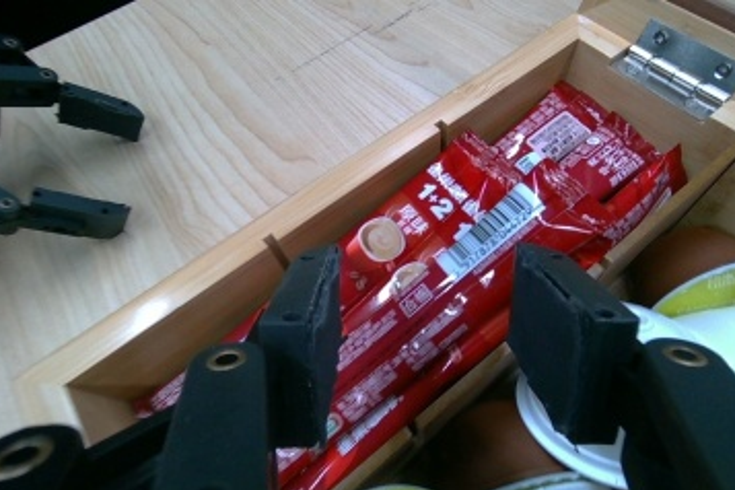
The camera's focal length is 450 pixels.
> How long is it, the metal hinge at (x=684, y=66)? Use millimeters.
About 37mm, I think.
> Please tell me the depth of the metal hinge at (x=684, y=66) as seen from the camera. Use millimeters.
155mm, roughly.
